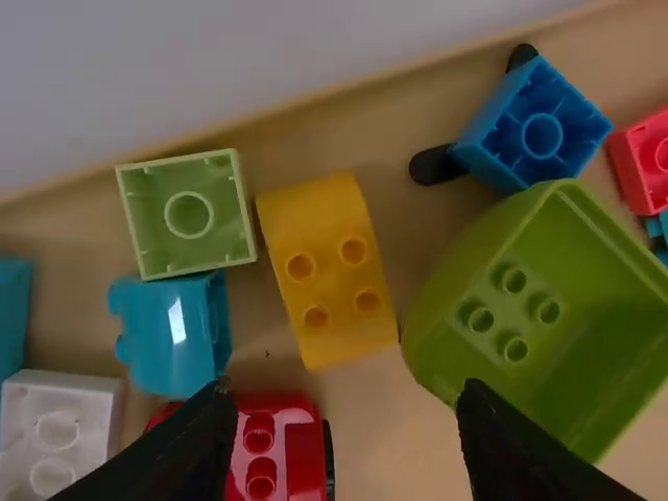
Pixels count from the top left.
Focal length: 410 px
**Question:** After a left-right mirror of this image, would the pale green block at pixel (188,213) sit in the right or left half?
**Answer:** right

**Question:** Scanning the image from right to left, is the pale green block at pixel (188,213) passed before the yellow block at pixel (332,270)?
**Answer:** no

